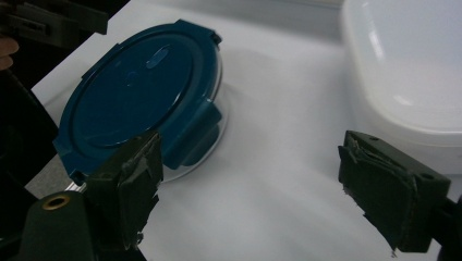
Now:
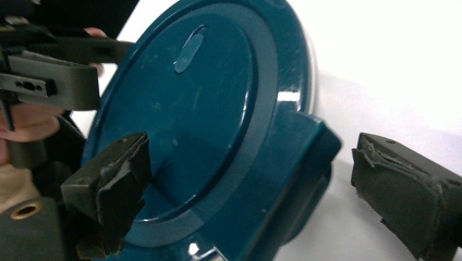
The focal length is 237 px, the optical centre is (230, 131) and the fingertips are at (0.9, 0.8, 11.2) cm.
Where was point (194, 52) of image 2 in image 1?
[160, 59]
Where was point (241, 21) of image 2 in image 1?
[191, 49]
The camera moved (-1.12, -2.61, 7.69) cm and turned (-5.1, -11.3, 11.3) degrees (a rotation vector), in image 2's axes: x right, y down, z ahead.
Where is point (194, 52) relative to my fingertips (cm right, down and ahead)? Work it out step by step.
Match in image 1: (160, 59)
Lens distortion: small
Corrected for the turn = (160, 59) rotated by (5.1, 11.3, -11.3) degrees = (193, 50)
Disparity in y = 50 - 52 = -2 px, too small to triangulate
Depth ≈ 10.6 cm
Right of the camera = (x - centre x) * depth / focal length = (194 - 230) * 10.6 / 237 = -1.6 cm
Down from the camera = (y - centre y) * depth / focal length = (52 - 131) * 10.6 / 237 = -3.5 cm
From the fingertips = (right, down, depth) - fingertips = (-1.6, -3.5, 10.6) - (0.9, 0.8, 11.2) = (-2.5, -4.3, -0.6) cm
Would the fingertips close on that exact spot? no
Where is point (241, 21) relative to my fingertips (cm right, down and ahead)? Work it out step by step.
Match in image 1: (191, 49)
Lens distortion: small
Corrected for the turn = (191, 49) rotated by (5.1, 11.3, -11.3) degrees = (220, 31)
Disparity in x = 220 - 241 = -21 px
Pixels from centre = 220 - 230 = -10 px
Depth = (focal length * move right - pixels from centre * move ahead) / disparity = (237 * (-1.12) - (-10) * 7.69) / (-21) = (-265.44 - (-76.9)) / (-21) = -188.54 / (-21) = 9.0 cm
Right of the camera = (x - centre x) * depth / focal length = (241 - 230) * 9.0 / 237 = 0.4 cm
Down from the camera = (y - centre y) * depth / focal length = (21 - 131) * 9.0 / 237 = -4.2 cm
From the fingertips = (right, down, depth) - fingertips = (0.4, -4.2, 9.0) - (0.9, 0.8, 11.2) = (-0.5, -5.0, -2.2) cm
Would the fingertips close on that exact spot? no
